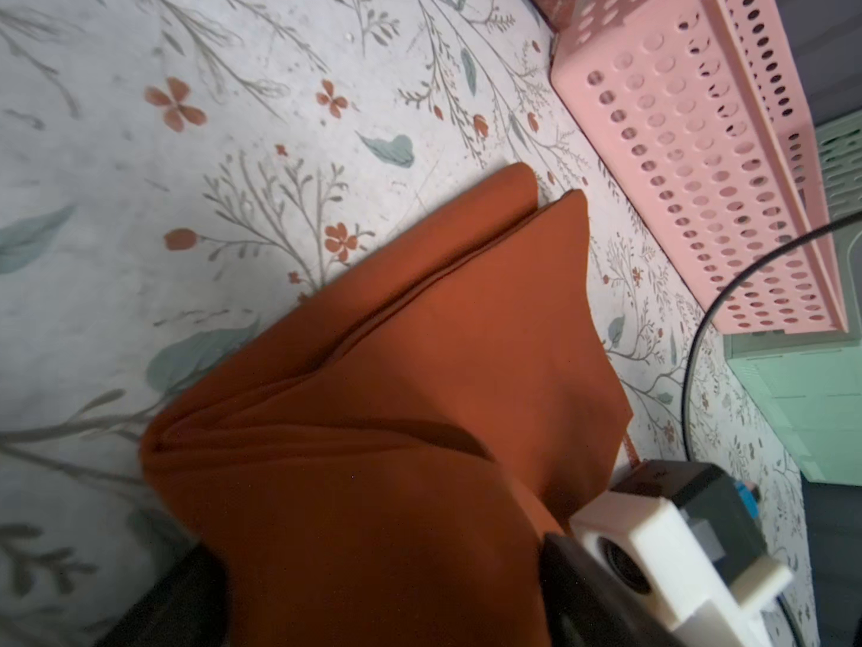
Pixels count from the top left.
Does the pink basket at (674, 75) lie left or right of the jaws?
Should be right.
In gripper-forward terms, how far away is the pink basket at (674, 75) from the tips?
About 19.3 cm along the axis.
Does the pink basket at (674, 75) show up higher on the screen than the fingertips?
Yes.
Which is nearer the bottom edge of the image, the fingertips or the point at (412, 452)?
The fingertips are closer to the bottom edge than the point at (412, 452).
